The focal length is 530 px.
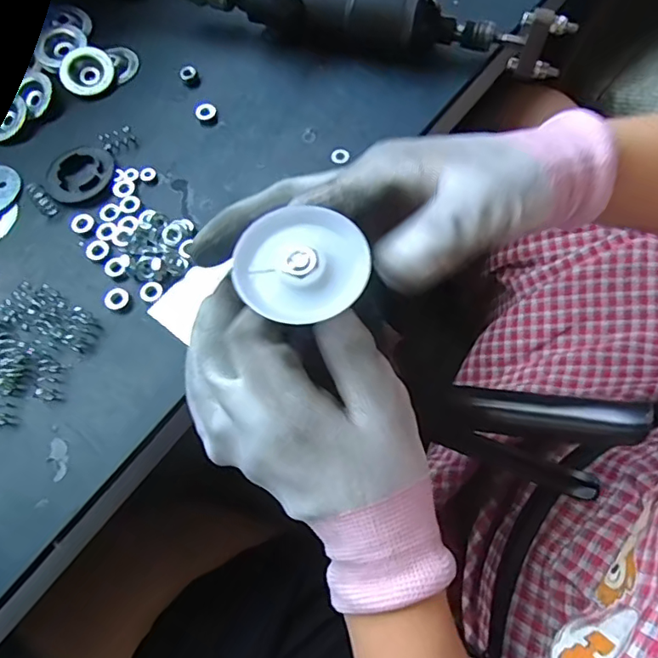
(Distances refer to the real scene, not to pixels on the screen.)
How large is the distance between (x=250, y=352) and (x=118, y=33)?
1.138 feet

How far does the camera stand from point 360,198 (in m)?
0.212

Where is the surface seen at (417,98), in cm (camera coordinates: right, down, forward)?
(6.5, -16.8, 38.9)

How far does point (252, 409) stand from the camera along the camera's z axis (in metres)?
0.215

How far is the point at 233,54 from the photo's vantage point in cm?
40.5

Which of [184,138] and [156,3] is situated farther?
[156,3]

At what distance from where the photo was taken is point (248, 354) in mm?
215

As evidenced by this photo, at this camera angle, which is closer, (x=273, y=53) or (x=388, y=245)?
(x=388, y=245)

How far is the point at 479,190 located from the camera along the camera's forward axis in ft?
0.649

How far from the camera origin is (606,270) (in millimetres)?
402

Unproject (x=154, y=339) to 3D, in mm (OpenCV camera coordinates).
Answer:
(-103, 6, 314)

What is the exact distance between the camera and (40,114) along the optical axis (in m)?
0.388

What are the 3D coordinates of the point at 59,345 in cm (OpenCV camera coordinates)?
(-16.0, 1.0, 31.6)

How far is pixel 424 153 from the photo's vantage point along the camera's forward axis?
21.9cm

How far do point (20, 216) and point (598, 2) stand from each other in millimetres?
523

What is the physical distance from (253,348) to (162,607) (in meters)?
0.251

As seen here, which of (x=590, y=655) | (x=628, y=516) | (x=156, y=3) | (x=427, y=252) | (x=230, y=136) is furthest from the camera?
(x=156, y=3)

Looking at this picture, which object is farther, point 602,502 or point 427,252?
point 602,502

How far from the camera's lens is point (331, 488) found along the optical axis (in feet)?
0.699

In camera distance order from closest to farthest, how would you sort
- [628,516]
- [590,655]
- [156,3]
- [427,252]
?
[427,252] < [590,655] < [628,516] < [156,3]

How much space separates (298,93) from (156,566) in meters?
0.350

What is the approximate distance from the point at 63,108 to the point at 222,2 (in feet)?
0.461

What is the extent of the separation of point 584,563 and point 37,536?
11.23 inches
